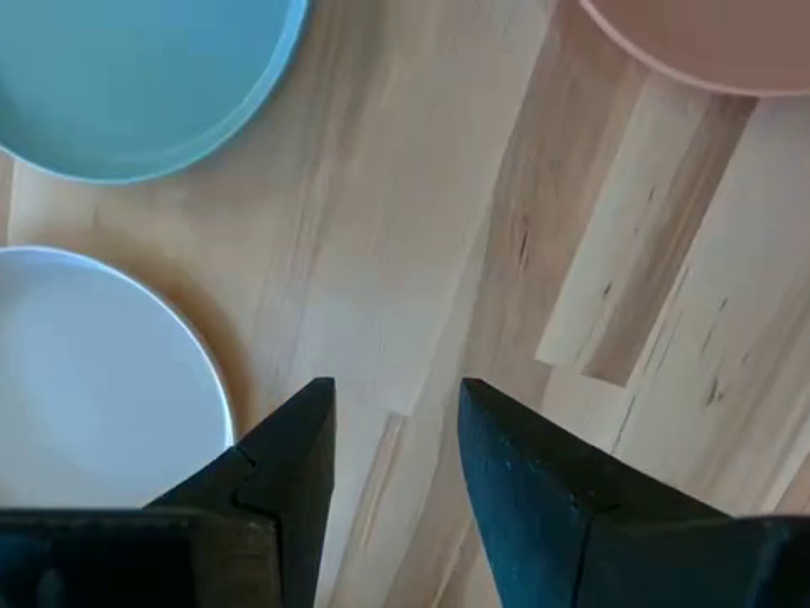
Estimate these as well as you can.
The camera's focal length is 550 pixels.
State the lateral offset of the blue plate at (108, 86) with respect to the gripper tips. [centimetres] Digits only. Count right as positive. -12.3
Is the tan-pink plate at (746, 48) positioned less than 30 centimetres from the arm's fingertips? yes
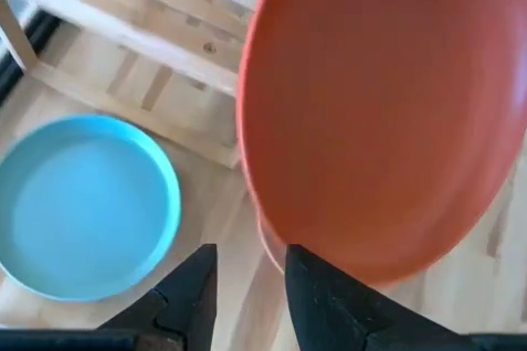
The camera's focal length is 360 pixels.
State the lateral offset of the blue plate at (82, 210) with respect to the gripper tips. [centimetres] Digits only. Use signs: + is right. -15.5
